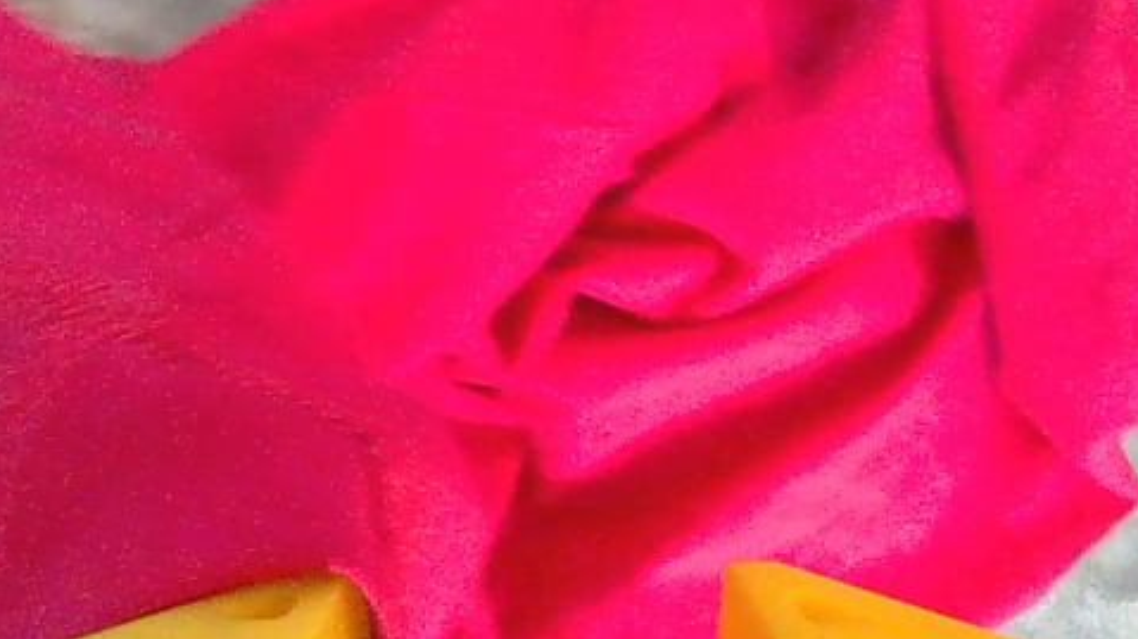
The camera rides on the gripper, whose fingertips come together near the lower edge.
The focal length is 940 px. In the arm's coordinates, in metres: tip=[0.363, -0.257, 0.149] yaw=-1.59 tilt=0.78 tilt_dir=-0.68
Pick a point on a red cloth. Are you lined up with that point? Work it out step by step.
Red cloth: pixel (659, 217)
Spot straight below the gripper: (237, 495)
Gap right in the picture: about 0.065 m
Gap up in the picture: about 0.058 m
Picture right, in the arm's axes = (cos(yaw), sin(yaw)) = (cos(-1.59), sin(-1.59)) = (-0.019, -1.000)
Picture up, in the arm's axes = (-sin(yaw), cos(yaw)) = (1.000, -0.019)
Move = gap right * picture right + gap up * picture up = 0.065 * (-0.019, -1.000) + 0.058 * (1.000, -0.019) = (0.057, -0.066) m
Target = tip + move = (0.363, -0.257) + (0.057, -0.066) = (0.420, -0.323) m
Length of the move = sqrt(0.057^2 + (-0.066)^2) = 0.087 m
Lined up (within 0.02 m)? 0.087 >= 0.02, so no
